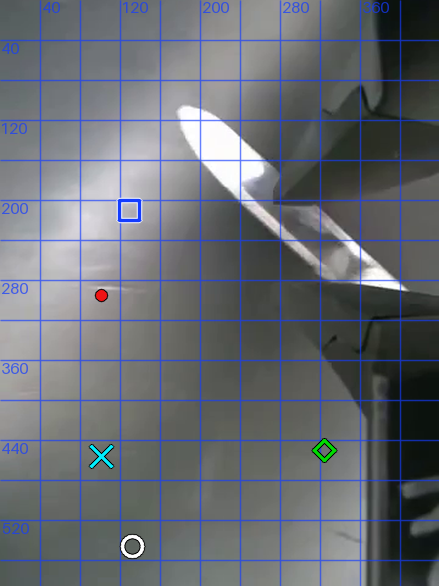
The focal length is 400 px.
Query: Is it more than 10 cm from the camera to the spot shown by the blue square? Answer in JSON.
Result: {"estimate": true}
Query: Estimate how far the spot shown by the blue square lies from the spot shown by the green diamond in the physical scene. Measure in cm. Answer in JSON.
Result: {"estimate_cm": 13.1}
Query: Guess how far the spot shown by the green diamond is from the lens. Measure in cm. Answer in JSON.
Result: {"estimate_cm": 17.4}
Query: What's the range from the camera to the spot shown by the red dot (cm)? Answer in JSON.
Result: {"estimate_cm": 15.9}
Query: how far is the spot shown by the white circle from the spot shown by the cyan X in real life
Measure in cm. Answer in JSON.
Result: {"estimate_cm": 4.5}
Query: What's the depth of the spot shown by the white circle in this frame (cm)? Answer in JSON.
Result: {"estimate_cm": 17.9}
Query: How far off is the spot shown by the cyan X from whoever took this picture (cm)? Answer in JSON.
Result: {"estimate_cm": 17.1}
